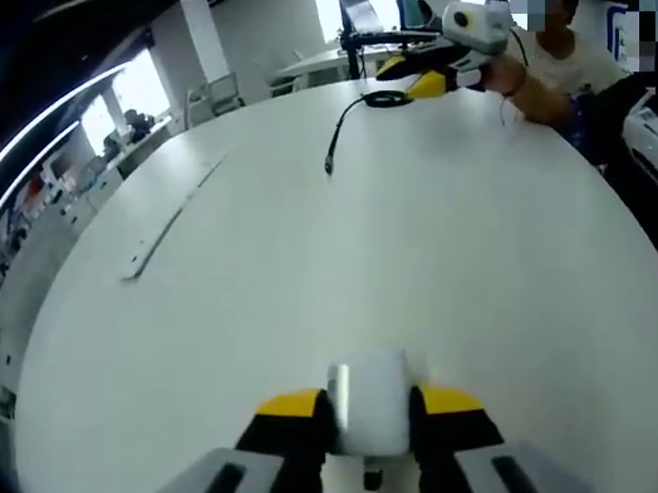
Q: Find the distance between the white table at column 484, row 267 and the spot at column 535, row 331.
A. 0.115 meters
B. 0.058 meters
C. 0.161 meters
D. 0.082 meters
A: B. 0.058 meters
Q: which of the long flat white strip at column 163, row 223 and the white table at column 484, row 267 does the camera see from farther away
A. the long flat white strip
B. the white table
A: A. the long flat white strip
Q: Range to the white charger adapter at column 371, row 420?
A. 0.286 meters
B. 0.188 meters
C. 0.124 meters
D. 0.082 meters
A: D. 0.082 meters
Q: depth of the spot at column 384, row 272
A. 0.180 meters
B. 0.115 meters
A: A. 0.180 meters
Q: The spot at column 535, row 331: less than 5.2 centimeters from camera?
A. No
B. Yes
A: A. No
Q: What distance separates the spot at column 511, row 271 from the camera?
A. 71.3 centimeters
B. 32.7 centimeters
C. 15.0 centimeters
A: C. 15.0 centimeters
